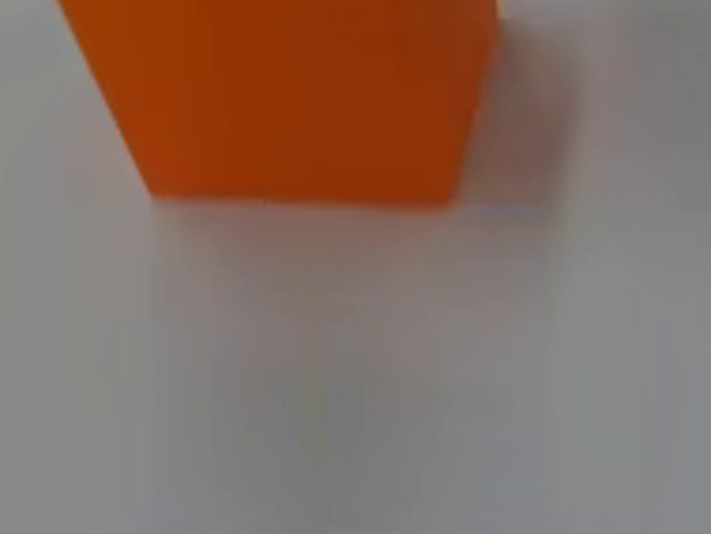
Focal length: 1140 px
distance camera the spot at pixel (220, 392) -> roughly 0.157 m
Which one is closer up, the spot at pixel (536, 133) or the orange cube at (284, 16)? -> the orange cube at (284, 16)
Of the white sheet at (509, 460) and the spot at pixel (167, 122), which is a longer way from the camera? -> the spot at pixel (167, 122)
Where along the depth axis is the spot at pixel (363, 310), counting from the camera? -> roughly 0.161 m
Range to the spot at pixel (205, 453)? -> roughly 0.150 m
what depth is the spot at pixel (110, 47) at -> roughly 0.161 m
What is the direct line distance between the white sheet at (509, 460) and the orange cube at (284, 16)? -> roughly 0.065 m
